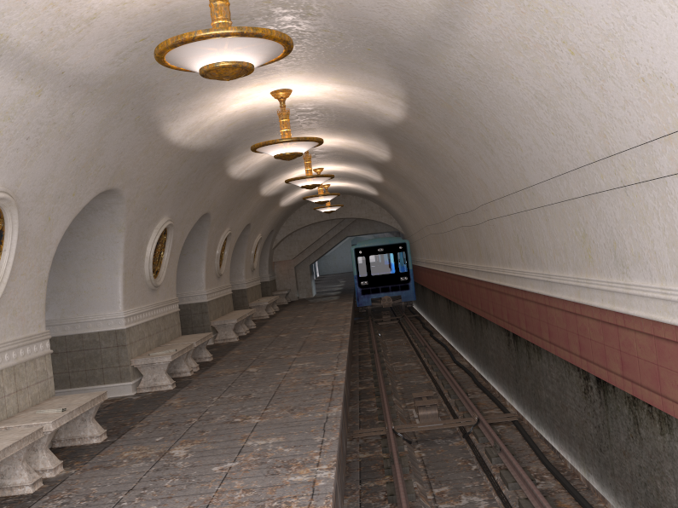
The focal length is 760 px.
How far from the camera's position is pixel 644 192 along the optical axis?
16.8 ft

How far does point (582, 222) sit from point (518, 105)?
1.19 metres

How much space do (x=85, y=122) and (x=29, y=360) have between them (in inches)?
99.0

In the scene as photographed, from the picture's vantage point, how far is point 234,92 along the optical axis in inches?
386

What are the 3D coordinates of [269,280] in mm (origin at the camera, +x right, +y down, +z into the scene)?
(-2686, 1030, 29061)

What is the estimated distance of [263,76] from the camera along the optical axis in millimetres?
9361

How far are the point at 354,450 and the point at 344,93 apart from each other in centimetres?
494

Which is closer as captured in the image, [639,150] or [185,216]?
[639,150]

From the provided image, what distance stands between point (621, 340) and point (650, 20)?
3.14 metres

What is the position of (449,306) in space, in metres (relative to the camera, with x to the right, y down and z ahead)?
(2.84, 1.35, 19.56)

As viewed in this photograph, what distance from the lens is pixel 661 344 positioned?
5.40 metres

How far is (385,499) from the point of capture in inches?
327

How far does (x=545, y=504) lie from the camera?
698 centimetres

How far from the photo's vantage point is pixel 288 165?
708 inches

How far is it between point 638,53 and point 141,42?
175 inches

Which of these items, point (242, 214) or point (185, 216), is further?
point (242, 214)

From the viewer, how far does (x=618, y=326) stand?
20.6 ft

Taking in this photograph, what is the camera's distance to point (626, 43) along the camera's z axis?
13.9 feet

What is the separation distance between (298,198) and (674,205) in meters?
21.8

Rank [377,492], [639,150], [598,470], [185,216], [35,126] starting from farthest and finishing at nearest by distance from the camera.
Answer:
[185,216]
[377,492]
[598,470]
[35,126]
[639,150]

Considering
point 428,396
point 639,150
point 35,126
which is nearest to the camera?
point 639,150

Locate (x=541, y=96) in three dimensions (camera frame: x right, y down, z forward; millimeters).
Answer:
(1616, -1253, 6005)

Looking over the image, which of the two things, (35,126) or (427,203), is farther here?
(427,203)
